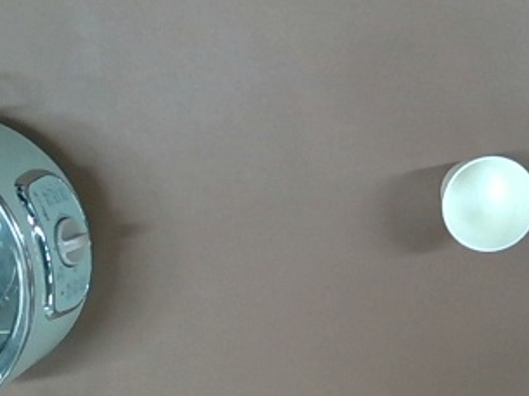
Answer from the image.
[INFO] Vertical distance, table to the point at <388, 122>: 0mm
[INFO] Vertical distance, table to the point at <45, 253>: 114mm
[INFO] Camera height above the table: 619mm
